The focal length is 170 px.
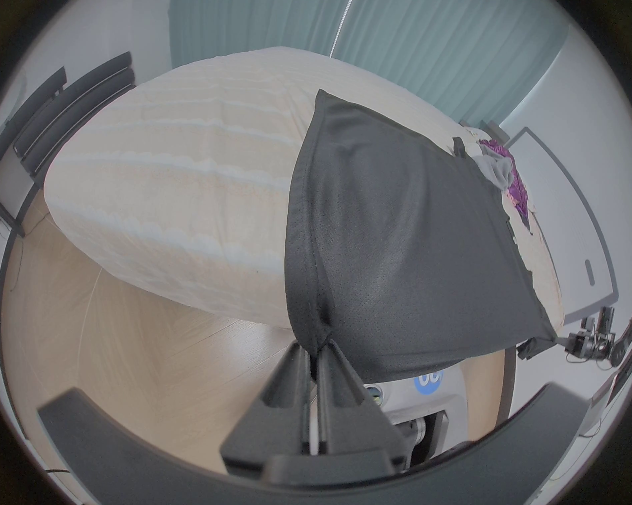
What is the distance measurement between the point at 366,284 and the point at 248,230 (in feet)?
0.347

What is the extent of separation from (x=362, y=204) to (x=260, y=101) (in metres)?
0.244

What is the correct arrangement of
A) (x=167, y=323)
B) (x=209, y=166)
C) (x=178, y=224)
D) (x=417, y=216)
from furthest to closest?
(x=167, y=323) > (x=417, y=216) > (x=209, y=166) > (x=178, y=224)

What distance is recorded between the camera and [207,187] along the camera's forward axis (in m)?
0.134

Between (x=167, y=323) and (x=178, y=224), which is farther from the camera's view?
(x=167, y=323)

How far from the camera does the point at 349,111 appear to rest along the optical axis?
0.778 feet

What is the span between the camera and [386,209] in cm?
17.2

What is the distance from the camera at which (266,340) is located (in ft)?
1.540

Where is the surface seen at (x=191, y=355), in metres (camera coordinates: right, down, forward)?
(-0.360, 0.297, 0.383)

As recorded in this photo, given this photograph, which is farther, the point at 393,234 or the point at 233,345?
the point at 233,345

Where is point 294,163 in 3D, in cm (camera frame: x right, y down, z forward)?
(-2.2, -9.5, 17.1)

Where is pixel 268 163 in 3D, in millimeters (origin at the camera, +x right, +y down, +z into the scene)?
(-49, -91, 162)

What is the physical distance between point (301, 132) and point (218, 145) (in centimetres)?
10.6

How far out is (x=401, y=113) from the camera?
39.1 cm

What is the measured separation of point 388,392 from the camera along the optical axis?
0.238 m

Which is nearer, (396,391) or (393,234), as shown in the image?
(393,234)

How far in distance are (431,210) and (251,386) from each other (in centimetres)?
58.7

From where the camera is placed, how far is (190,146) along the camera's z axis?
0.145 metres

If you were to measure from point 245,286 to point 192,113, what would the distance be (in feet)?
0.837

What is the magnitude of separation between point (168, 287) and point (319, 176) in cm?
25.0

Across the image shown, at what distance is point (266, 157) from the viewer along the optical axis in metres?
0.165

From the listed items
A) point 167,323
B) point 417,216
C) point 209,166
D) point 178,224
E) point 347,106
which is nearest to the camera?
point 178,224

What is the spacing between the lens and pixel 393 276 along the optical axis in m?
0.149
